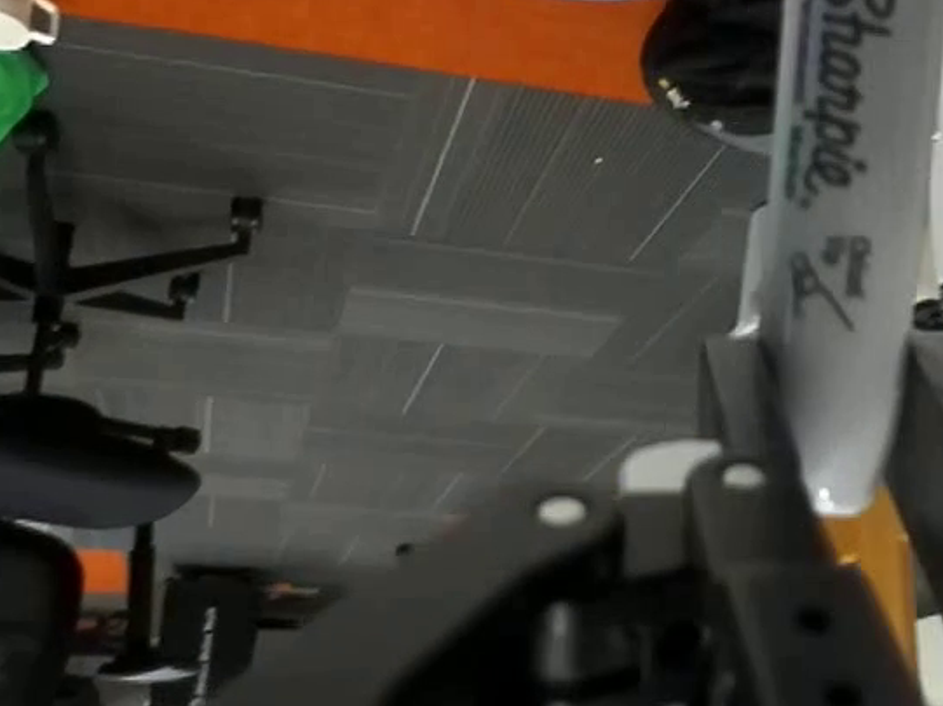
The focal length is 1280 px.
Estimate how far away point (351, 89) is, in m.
2.023
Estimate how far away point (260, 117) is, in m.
2.106
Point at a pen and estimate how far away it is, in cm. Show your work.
Position in the image: (870, 86)
Endpoints: (777, 70), (941, 85)
Size in pixels = sqrt((941 - 777)**2 + (85 - 70)**2) = 165 px
Physical size ~ 1.9 cm
Distance = focal length * physical size / size in pixels = 1280 * 1.9 / 165 = 14.7 cm
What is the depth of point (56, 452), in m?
2.103
